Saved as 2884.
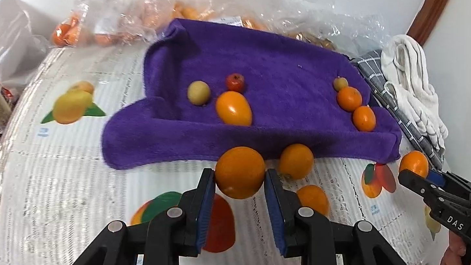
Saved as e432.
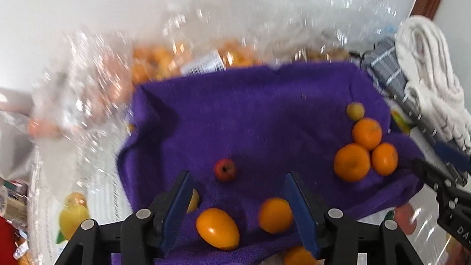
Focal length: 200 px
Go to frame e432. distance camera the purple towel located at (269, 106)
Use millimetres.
Roughly 257 millimeters

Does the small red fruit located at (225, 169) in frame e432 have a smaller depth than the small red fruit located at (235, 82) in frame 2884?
Yes

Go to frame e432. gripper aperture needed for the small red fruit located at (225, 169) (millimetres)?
Roughly 21 millimeters

